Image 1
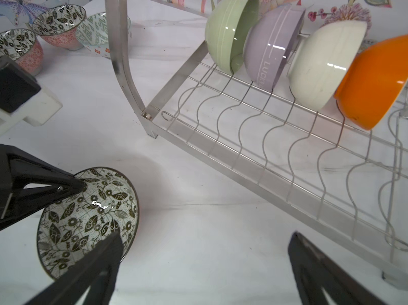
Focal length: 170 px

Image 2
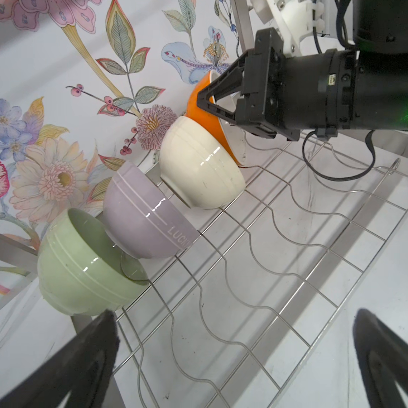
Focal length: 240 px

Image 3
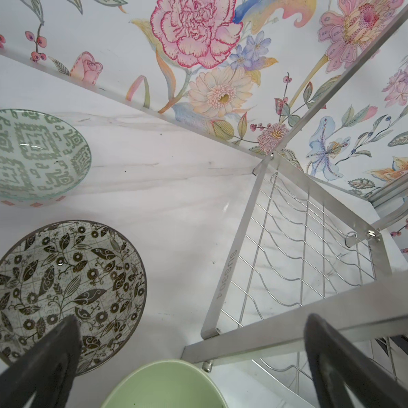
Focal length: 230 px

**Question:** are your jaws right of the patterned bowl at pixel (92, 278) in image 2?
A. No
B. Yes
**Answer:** B

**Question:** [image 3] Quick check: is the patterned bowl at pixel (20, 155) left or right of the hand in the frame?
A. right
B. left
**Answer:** B

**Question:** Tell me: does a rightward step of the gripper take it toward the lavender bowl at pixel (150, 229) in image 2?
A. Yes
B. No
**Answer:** B

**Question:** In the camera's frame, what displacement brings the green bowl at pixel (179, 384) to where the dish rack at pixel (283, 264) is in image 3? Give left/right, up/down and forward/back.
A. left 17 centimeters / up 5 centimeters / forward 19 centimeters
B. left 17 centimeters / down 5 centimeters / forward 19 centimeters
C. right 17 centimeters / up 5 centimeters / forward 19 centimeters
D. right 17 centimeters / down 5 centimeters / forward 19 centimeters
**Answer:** C

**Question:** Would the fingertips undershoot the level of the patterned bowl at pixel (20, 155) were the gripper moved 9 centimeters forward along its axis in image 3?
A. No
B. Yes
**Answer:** B

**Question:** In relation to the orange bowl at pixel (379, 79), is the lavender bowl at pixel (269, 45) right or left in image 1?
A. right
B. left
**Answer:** B

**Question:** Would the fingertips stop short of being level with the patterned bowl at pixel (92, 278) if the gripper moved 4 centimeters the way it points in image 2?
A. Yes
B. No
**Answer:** A

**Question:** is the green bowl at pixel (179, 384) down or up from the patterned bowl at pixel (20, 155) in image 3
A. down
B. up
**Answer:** A

